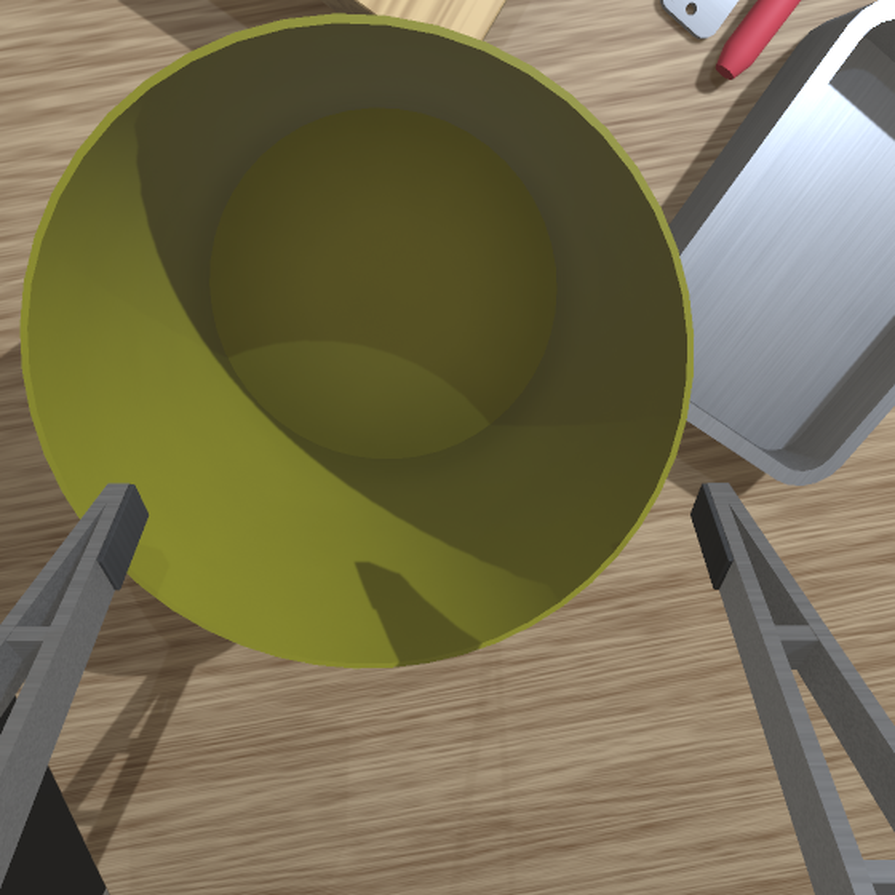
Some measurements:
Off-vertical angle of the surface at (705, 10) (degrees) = 89
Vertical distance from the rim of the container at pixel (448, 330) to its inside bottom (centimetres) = 13.4
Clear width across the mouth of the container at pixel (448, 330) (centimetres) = 13.4
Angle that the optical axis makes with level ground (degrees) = 69
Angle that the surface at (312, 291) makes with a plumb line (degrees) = 90
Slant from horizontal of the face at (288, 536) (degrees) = 90
